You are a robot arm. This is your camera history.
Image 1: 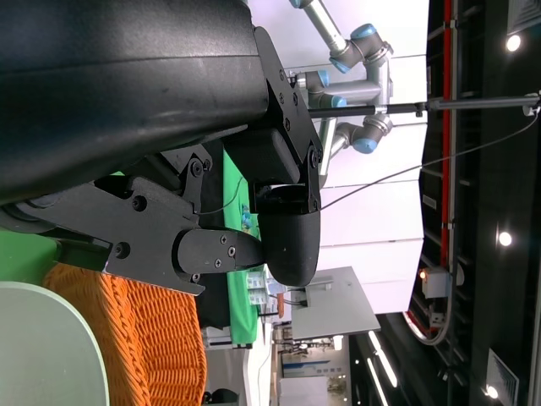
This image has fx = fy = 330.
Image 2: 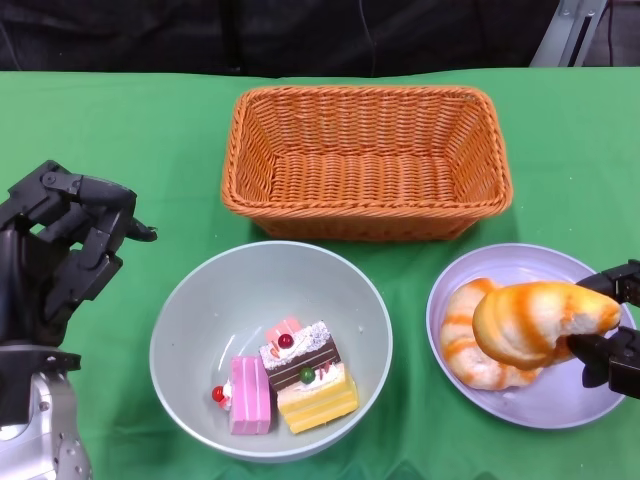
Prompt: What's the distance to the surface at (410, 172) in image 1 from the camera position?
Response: 2.1 metres

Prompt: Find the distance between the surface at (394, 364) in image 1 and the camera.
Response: 5.5 metres

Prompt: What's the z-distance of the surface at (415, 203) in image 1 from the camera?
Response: 2.2 metres

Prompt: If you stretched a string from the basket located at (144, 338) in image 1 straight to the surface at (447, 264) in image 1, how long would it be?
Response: 5.1 metres

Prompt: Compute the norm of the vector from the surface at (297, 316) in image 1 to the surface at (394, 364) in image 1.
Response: 5.0 metres

